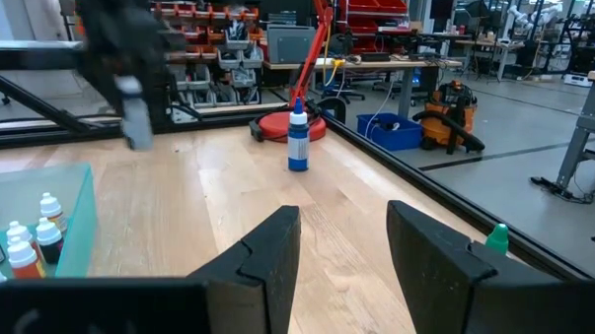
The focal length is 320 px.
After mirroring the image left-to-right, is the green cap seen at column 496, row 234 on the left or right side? left
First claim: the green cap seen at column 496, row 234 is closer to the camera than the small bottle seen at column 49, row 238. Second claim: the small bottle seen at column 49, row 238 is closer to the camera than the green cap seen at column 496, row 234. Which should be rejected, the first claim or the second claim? the second claim
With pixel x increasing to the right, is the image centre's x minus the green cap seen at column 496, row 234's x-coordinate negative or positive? negative
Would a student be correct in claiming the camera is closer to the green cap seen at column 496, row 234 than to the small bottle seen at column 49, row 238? yes
